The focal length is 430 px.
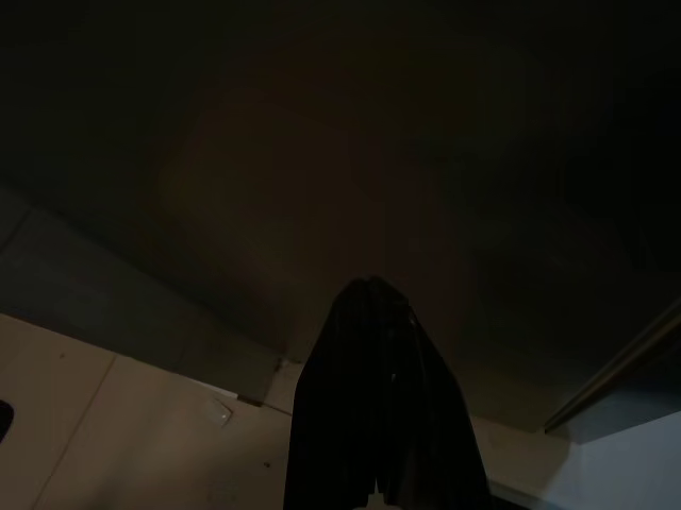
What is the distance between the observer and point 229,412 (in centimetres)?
92.9

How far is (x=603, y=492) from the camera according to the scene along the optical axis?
673mm

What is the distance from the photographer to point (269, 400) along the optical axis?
0.920 meters

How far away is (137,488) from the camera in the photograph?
91.1 cm

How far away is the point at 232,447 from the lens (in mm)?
896

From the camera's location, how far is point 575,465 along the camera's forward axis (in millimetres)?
701

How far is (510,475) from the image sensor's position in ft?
2.378

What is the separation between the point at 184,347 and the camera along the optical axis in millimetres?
676
